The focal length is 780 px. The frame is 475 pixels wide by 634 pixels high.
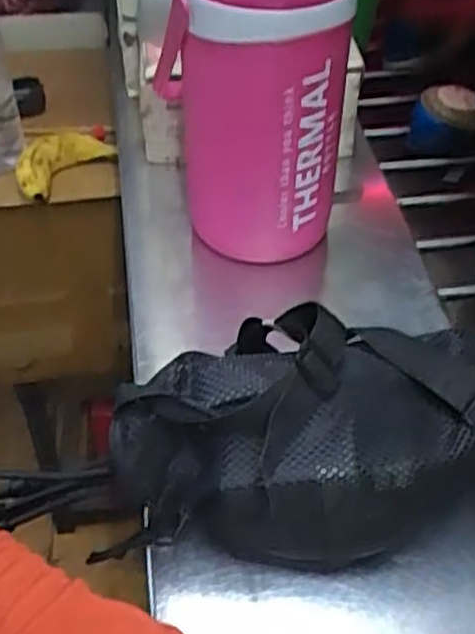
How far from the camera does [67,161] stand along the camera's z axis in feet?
2.892

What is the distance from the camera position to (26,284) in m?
0.918

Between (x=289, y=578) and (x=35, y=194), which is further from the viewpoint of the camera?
(x=35, y=194)

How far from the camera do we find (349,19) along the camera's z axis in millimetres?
508

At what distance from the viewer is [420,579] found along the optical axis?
443mm

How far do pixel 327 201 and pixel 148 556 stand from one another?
311 mm

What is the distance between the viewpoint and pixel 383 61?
3.295 feet

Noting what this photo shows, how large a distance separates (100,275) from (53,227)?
0.266ft

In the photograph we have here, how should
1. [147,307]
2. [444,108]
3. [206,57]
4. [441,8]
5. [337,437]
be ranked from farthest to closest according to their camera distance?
[441,8]
[444,108]
[147,307]
[206,57]
[337,437]

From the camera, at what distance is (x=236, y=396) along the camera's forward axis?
0.423m

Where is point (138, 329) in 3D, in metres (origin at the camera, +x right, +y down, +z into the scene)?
(-0.072, 0.009, 0.571)

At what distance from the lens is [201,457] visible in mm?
412

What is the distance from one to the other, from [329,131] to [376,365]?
0.203 metres

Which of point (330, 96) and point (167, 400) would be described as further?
point (330, 96)

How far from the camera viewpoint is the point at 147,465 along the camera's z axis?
1.367 feet

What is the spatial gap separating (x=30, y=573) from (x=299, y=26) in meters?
0.349

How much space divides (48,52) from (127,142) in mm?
271

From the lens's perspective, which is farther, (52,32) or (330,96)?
(52,32)

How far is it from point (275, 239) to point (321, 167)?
6.7 cm

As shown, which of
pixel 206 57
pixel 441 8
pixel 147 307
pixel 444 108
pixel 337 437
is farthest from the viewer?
pixel 441 8

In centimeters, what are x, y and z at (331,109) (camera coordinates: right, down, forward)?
(6.6, -14.6, 55.6)

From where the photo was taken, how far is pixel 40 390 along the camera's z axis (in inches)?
45.91

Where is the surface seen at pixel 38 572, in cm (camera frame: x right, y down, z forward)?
(-8.6, 11.1, 33.8)
